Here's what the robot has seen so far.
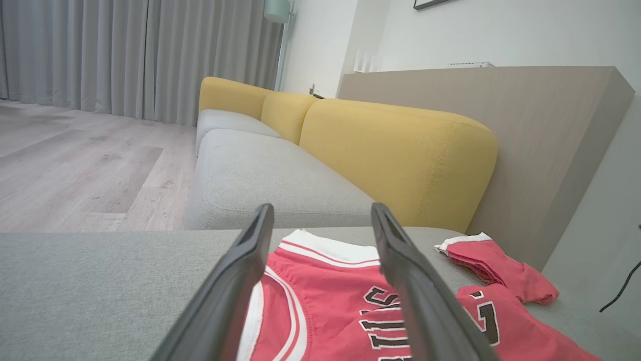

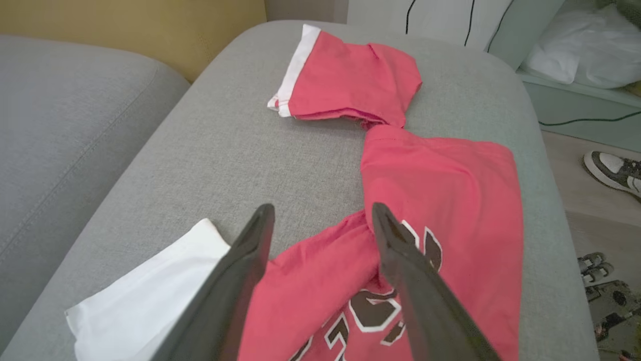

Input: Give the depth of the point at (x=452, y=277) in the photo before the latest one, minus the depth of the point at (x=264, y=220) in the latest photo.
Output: 29.6 cm
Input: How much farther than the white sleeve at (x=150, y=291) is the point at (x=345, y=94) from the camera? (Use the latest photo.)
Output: 5.9 cm
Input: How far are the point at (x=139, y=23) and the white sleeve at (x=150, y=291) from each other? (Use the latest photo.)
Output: 50.4 cm
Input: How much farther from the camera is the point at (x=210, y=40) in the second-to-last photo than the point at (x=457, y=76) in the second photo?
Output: 256.1 cm
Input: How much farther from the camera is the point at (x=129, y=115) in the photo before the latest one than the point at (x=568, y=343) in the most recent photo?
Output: 262.2 cm
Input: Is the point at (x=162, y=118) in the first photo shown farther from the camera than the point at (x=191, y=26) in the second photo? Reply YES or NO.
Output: YES
